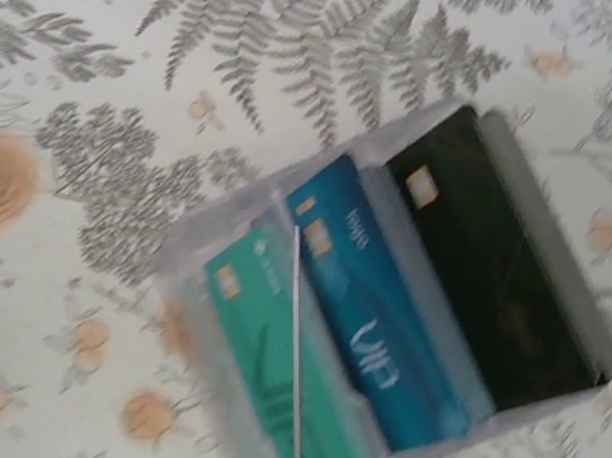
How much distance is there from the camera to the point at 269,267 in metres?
0.212

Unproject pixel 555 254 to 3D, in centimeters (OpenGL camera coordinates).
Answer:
(7.2, -0.8, -18.8)

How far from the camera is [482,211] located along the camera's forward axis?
19.8cm

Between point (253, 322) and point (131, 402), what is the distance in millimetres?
65

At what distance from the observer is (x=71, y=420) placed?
0.241 metres

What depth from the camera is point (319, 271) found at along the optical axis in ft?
0.714

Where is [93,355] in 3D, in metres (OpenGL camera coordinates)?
(-0.083, -0.049, -0.248)

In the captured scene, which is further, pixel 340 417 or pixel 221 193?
pixel 221 193

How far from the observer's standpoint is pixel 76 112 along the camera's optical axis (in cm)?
27.2

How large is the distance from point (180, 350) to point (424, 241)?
0.341 ft

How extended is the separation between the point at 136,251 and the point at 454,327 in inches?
5.15

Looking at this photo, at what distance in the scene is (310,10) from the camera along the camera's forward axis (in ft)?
0.945

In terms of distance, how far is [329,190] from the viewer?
21.4cm

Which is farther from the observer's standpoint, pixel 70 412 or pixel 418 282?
pixel 70 412

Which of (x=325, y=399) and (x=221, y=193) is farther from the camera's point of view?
(x=221, y=193)

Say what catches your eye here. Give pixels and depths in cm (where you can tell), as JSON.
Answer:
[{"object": "clear tray", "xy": [556, 269]}, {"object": "thin card", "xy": [261, 327], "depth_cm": 21.7}]

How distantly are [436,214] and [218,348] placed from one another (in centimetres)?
10.0

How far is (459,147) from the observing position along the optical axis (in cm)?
20.2
